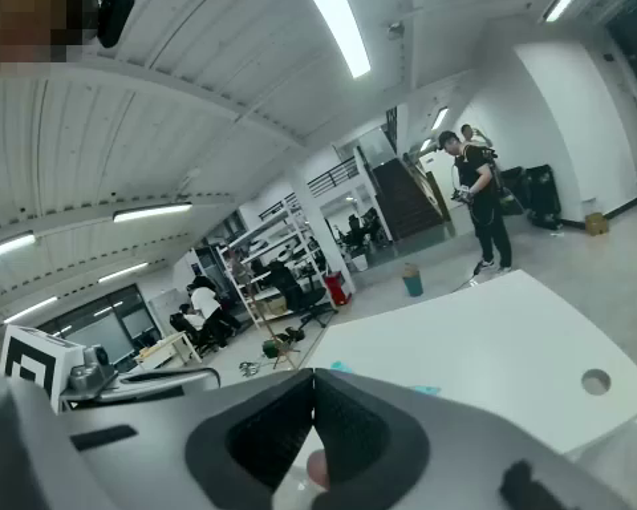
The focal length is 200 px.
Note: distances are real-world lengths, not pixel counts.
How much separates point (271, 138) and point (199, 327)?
401.8cm

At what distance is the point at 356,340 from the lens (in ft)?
2.337

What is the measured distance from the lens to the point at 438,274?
2767 millimetres

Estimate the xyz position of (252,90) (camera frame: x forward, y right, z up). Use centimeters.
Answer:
(188.9, -72.5, 186.9)

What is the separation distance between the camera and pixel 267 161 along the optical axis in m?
3.737

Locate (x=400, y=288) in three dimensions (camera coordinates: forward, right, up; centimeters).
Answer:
(296.8, 127.3, -51.4)

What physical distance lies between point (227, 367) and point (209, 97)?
3710 millimetres

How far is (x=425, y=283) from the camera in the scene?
8.875 feet

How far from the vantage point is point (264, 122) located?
7.976 ft

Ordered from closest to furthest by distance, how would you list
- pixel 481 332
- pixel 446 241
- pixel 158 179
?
pixel 481 332 → pixel 158 179 → pixel 446 241

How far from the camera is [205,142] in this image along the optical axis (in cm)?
229.9

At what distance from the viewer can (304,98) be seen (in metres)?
2.426

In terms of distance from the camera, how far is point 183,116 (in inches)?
66.36

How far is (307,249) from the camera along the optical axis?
11.219ft

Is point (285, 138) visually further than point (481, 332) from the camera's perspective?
Yes

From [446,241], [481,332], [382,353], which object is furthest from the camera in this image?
[446,241]

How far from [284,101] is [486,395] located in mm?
3174

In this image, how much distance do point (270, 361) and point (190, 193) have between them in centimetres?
321.7

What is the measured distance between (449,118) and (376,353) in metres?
6.131

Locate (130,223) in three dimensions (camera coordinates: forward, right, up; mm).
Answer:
(2801, -3351, 629)

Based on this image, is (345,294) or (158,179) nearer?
(158,179)

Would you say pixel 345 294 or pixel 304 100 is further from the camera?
pixel 345 294

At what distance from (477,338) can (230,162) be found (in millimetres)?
3725
